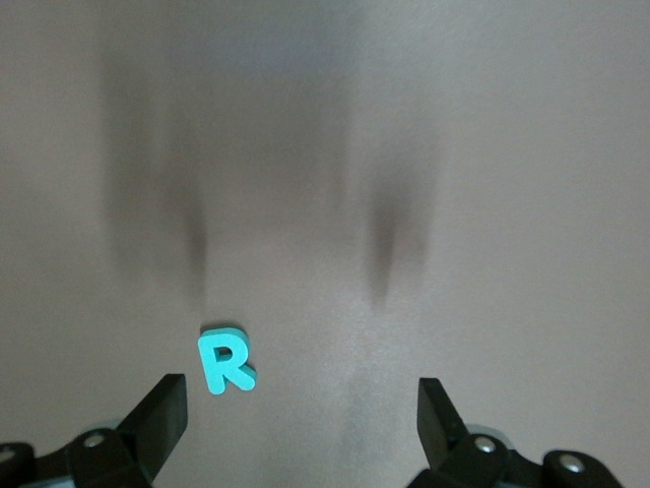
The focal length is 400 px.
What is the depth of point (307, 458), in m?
0.226
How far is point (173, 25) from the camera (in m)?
0.179
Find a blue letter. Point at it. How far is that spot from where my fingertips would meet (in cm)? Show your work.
Where the fingertips would meet: at (303, 397), depth ≈ 16.4 cm
Blue letter: at (221, 368), depth ≈ 20.6 cm
Ahead = object depth - fingertip depth = 20.6 - 16.4 = 4.2 cm
Right of the fingertips ≈ -4.5 cm
Down from the fingertips ≈ 0.1 cm
Total distance = √(ahead² + right² + down²) = √(4.2² + (-4.5)² + 0.1²) = 6.2 cm
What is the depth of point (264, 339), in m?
0.211
